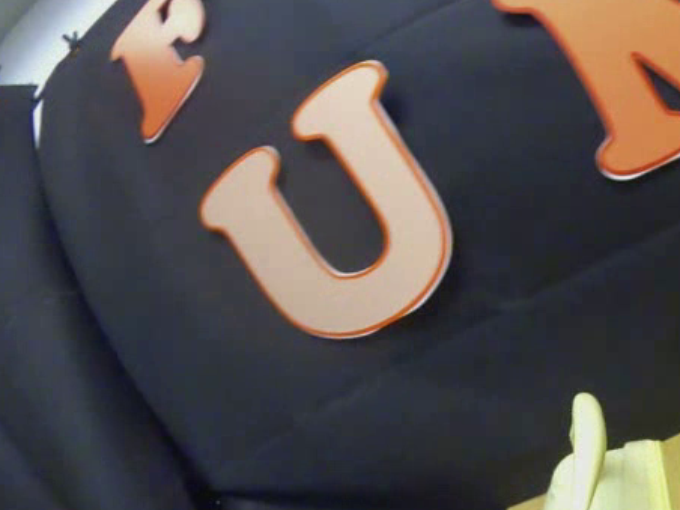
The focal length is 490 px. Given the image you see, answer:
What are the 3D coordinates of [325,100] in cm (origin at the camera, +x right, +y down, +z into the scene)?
(-3.4, -21.2, 57.3)

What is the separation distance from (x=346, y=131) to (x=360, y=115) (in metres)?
0.027

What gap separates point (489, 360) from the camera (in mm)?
567

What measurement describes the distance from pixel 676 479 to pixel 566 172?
0.463 metres

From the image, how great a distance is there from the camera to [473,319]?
562 mm

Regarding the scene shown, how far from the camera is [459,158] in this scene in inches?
20.72

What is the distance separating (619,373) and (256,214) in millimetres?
533

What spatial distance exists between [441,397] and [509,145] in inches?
14.70

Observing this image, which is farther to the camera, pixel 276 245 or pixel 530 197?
pixel 276 245

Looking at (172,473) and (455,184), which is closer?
(455,184)

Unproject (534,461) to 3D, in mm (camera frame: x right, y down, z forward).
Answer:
(259, 332, 580)

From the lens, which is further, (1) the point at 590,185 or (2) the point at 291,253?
(2) the point at 291,253

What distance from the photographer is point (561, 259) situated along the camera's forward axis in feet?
1.660

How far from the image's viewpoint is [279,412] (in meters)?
0.696

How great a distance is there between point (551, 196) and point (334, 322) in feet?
1.067

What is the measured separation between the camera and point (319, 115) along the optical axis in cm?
58.0

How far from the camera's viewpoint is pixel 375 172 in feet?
1.854

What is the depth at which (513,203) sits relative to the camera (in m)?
0.513

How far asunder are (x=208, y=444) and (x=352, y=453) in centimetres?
26.8

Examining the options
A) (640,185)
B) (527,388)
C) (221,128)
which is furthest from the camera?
(221,128)

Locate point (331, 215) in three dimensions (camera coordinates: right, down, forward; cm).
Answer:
(-1.2, -5.4, 60.4)

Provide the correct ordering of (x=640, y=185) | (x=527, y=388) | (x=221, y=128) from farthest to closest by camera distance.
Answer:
(x=221, y=128) → (x=527, y=388) → (x=640, y=185)

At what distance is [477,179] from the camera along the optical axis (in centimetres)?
52.3
